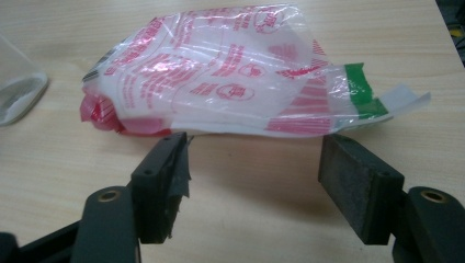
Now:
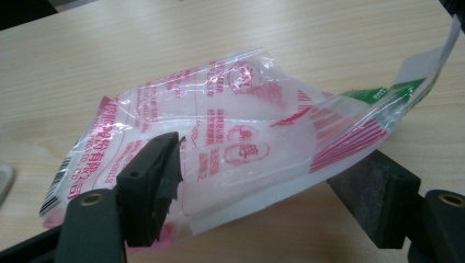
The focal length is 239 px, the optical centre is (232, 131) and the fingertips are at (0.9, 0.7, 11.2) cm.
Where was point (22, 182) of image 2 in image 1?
[55, 87]
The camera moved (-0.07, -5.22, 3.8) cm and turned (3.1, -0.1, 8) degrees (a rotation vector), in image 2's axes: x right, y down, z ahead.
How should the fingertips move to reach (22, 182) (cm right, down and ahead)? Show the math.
Match in image 1: (55, 87)
Lens distortion: small
Corrected for the turn = (55, 87) rotated by (-3.1, 0.1, -8) degrees = (53, 125)
Shift in y = 125 - 182 = -57 px
Pixels from centre = 125 - 131 = -6 px
Depth = (focal length * move down - pixels from centre * move ahead) / shift = (239 * (-5.22) - (-6) * 3.8) / (-57) = (-1247.58 - (-22.8)) / (-57) = -1224.78 / (-57) = 21.5 cm
Right of the camera = (x - centre x) * depth / focal length = (22 - 232) * 21.5 / 239 = -18.9 cm
Down from the camera = (y - centre y) * depth / focal length = (182 - 131) * 21.5 / 239 = 4.6 cm
Offset = (right, down, depth) - fingertips = (-18.9, 4.6, 21.5) - (0.9, 0.7, 11.2) = (-19.8, 3.9, 10.3) cm
Between the fingers? no
